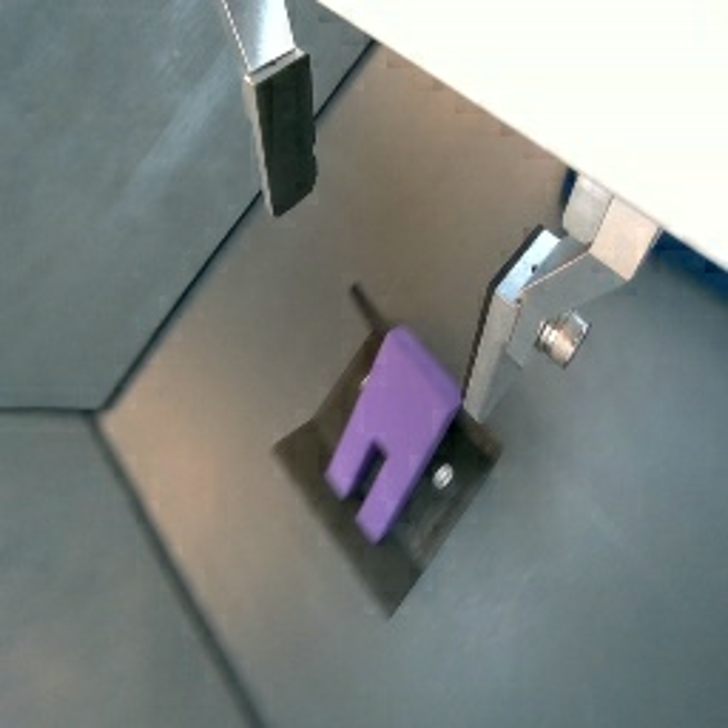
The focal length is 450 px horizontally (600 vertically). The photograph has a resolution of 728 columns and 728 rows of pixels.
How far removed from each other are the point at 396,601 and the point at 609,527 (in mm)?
147

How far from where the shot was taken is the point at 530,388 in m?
0.321

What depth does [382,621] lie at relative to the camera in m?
0.317

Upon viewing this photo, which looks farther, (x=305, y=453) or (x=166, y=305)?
(x=166, y=305)

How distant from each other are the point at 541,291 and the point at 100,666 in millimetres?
347

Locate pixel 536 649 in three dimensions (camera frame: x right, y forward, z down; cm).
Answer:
(11.9, 29.0, 14.2)

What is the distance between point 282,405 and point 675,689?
300 millimetres

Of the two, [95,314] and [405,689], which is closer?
[405,689]

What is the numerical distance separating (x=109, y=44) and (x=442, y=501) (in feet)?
1.212

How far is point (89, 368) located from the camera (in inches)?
15.58

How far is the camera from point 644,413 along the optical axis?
30.0cm

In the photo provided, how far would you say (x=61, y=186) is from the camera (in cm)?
36.0

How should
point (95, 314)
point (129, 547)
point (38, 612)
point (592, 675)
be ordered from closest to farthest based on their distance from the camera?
point (592, 675)
point (38, 612)
point (129, 547)
point (95, 314)

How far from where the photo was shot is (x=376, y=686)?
31.0cm

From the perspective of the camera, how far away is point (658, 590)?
28.0cm

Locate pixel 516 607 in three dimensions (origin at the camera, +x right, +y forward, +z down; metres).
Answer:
(0.108, 0.298, 0.123)

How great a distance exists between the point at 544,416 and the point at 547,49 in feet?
0.895

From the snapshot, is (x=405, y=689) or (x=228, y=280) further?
(x=228, y=280)

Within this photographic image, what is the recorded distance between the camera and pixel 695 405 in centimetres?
29.3

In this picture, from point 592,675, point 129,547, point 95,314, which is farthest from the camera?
point 95,314

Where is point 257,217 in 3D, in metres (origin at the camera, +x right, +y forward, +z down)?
(-0.090, 0.407, -0.101)

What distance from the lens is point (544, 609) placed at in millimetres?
293

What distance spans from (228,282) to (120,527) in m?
0.179
